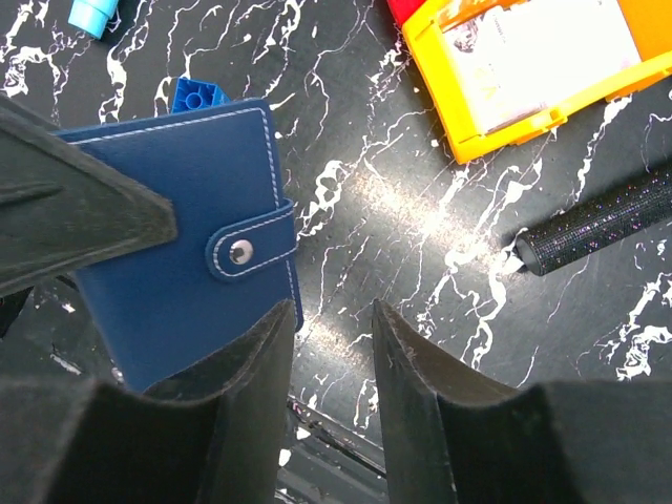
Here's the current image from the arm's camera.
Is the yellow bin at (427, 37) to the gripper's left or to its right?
Right
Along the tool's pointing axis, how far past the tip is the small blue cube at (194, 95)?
Approx. 0.226 m
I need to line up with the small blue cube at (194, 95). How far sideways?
0.111 m left
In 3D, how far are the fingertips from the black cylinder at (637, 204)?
Approx. 0.292 m
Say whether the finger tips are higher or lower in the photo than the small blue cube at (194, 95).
Lower
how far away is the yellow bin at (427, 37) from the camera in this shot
Approx. 0.311 m
